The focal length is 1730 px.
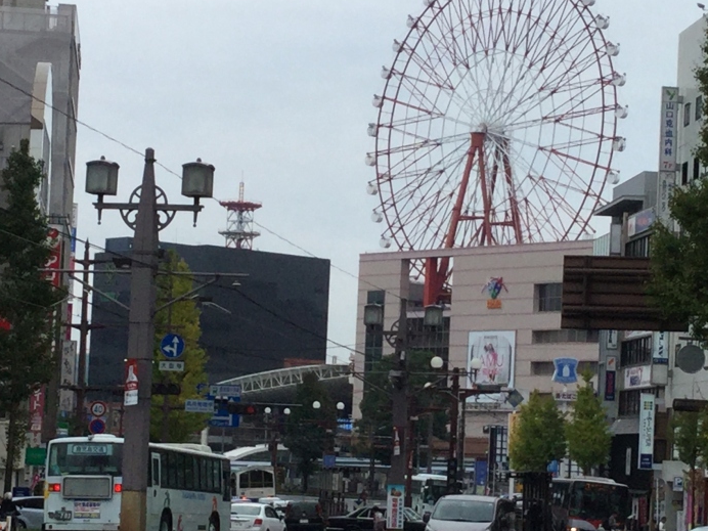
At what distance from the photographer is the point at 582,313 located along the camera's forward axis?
132 feet

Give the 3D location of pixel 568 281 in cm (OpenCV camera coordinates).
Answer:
(500, 38, 4016)

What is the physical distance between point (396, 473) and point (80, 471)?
12.4 m

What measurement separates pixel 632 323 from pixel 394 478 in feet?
51.8

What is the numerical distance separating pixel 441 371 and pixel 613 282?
2271 cm

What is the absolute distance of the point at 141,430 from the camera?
35.3 m

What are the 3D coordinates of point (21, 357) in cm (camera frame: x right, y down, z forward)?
(-1027, 285, 5362)

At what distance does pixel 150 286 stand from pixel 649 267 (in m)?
11.6

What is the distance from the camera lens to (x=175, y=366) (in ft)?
149

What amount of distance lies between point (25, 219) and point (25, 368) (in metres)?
4.62

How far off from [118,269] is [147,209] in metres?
12.9

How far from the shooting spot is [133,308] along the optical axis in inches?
1453

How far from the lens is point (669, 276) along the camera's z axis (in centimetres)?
3488

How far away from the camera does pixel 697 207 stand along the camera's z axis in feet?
113

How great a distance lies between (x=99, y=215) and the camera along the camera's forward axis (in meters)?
35.0

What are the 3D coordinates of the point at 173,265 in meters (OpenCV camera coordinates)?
(-7.79, 0.01, 74.84)

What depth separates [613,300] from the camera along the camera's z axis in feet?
133

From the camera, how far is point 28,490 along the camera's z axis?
6932 cm
